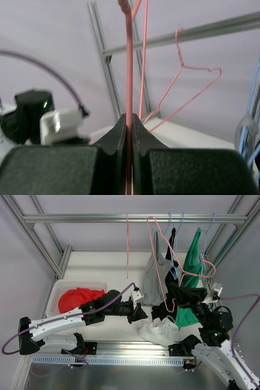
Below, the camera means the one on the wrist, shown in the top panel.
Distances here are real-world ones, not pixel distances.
The Euclidean distance from the spot at pixel (196,134) to the spot at pixel (59,37) measures 83.9 cm.
Looking through the camera, the spot at pixel (210,26) is about 36.2 cm away.
Comparing the spot at pixel (196,134) with the spot at pixel (25,97), the nearer to the camera is the spot at pixel (25,97).
In camera coordinates, the spot at pixel (59,37) has a depth of 74.8 cm.
The camera depth at the spot at pixel (123,98) is 103.1 cm.
Measured from the camera, the spot at pixel (64,35) is 75.8 cm away.
The real-world distance between the spot at pixel (161,11) and the spot at pixel (25,97) is approximately 75.8 cm.
